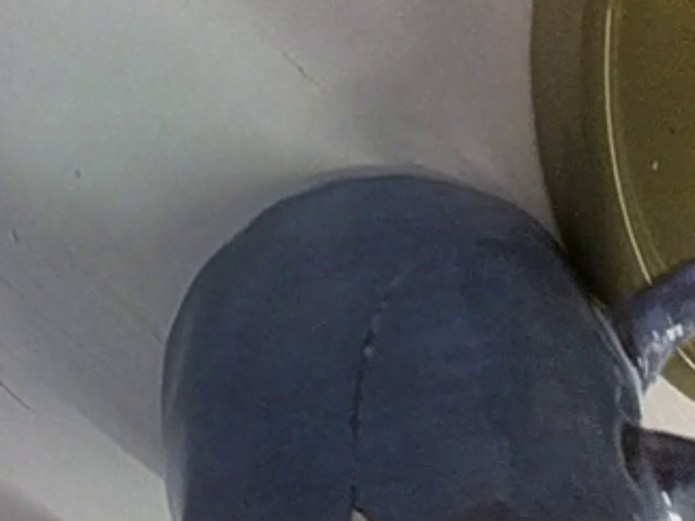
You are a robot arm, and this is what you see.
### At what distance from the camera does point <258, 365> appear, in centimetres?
Its depth is about 11.3 centimetres.

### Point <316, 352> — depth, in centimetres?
Roughly 10.7 centimetres.

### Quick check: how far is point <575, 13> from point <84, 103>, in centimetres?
My estimate is 9.7 centimetres.

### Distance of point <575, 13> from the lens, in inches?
That's 5.1 inches.

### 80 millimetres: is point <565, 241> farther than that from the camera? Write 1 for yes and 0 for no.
1

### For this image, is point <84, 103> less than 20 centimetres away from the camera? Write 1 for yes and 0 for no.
1

